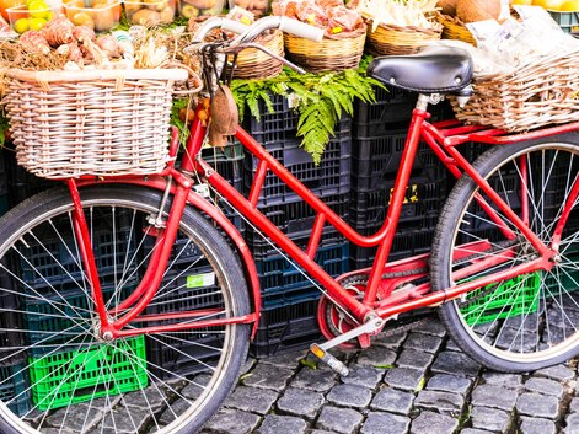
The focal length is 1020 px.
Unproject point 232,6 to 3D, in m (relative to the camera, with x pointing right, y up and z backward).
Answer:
(-0.26, 0.95, -4.64)

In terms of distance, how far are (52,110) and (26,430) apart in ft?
3.95

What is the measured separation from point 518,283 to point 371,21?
1.38m

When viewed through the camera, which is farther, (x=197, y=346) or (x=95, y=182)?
(x=197, y=346)

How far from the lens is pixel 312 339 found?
465cm

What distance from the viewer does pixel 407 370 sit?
4447 millimetres

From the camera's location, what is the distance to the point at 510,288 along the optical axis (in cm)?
480

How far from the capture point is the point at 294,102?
4165 mm

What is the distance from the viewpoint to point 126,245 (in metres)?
4.13

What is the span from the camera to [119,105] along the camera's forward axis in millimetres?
3255

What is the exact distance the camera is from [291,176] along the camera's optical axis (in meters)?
3.93

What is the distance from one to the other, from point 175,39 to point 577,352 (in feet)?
7.34

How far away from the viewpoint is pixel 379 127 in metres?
4.40

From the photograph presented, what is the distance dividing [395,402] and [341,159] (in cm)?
105

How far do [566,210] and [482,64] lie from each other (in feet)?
2.52

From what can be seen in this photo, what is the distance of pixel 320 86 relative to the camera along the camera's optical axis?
13.8 ft

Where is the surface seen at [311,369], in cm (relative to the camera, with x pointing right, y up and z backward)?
(10, -67, -447)

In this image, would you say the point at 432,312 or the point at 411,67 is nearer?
the point at 411,67

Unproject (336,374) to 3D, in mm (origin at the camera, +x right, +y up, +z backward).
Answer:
(202, -681, -4427)

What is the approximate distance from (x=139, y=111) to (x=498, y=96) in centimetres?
143

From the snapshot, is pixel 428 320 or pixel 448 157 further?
pixel 428 320
